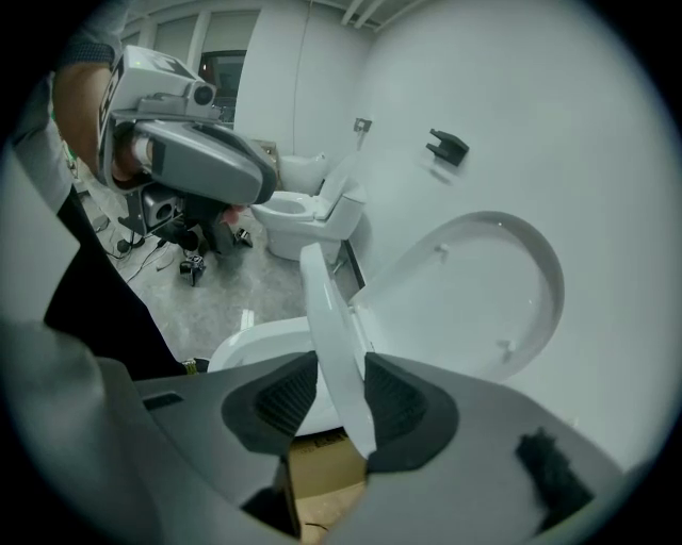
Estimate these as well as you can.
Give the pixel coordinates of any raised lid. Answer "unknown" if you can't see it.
(480, 286)
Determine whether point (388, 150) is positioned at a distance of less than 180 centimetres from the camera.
yes
